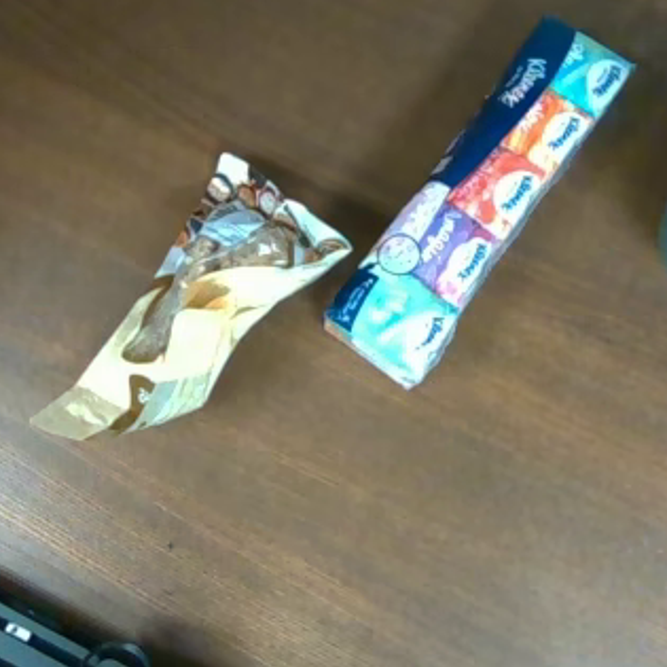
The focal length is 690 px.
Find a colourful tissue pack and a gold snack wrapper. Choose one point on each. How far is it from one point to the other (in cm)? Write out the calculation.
Colourful tissue pack: pixel (397, 308), depth: about 41.9 cm
Gold snack wrapper: pixel (257, 248), depth: about 43.2 cm
Offset in the image plane: about 9.4 cm
Depth offset = 43.2 - 41.9 = 1.3 cm
Straight-line distance = sqrt(offset in the image plane^2 + depth offset^2) = sqrt(9.4^2 + 1.3^2) = 9.5 cm
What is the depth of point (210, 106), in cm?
50.9
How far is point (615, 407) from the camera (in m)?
0.473
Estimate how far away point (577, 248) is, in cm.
49.7
